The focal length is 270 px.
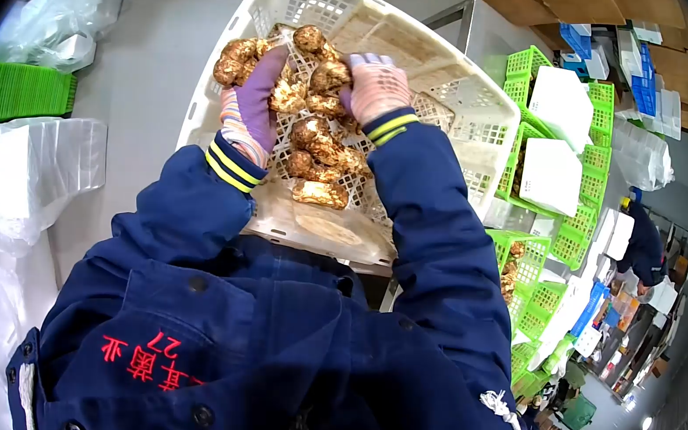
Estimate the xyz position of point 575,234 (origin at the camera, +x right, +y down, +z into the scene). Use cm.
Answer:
(71.6, 3.8, 60.5)

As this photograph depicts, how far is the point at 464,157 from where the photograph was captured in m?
0.498

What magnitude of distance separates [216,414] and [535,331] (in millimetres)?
983

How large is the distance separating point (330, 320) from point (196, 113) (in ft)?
0.885

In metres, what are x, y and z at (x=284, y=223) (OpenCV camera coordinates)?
(-0.076, 0.010, 0.342)

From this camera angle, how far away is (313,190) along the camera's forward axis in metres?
0.458

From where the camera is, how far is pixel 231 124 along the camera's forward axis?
0.791 ft

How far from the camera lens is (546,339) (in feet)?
3.966

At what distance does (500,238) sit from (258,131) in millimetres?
519

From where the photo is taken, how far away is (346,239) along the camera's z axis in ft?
1.312

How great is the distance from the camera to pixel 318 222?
42.2cm

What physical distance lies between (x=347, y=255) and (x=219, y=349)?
232mm

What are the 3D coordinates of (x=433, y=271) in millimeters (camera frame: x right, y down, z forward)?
(102, 62, 289)

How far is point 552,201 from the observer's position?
1.976 feet

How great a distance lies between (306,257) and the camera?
16.57 inches

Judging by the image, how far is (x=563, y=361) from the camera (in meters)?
1.276

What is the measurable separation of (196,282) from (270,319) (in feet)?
0.204
